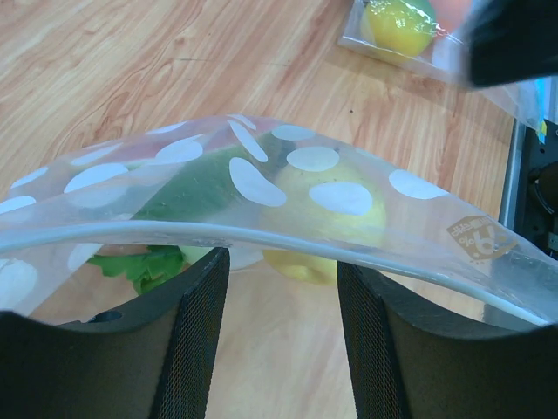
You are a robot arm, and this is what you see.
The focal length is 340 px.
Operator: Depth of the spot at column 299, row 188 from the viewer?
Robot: 0.157 m.
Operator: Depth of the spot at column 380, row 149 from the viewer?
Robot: 0.343 m.
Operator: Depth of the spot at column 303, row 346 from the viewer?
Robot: 0.261 m.
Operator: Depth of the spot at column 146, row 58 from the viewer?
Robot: 0.325 m.
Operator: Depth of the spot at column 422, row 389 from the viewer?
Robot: 0.061 m.
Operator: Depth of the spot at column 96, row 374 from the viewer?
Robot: 0.051 m.
